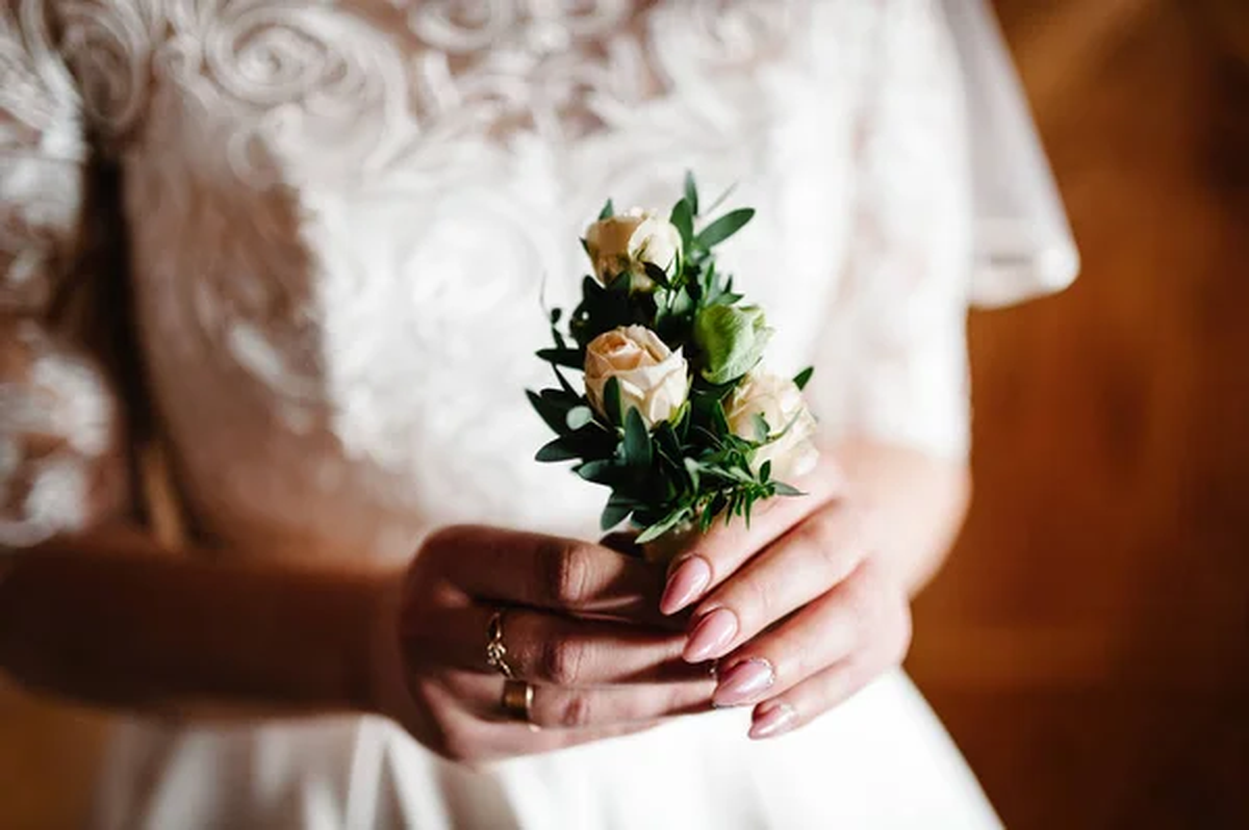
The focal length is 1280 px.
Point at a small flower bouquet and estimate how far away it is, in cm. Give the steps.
Position in the image: (671, 379)
Opposite edges: (633, 213), (704, 529)
Size in pixels = sqrt((704 - 633)^2 + (529 - 213)^2) = 324 px
Physical size ≈ 9.5 cm
Depth = focal length * physical size / size in pixels = 1280 * 9.5 / 324 = 37.5 cm
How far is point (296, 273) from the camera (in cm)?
51.5
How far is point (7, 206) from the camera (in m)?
0.515
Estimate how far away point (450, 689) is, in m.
0.452
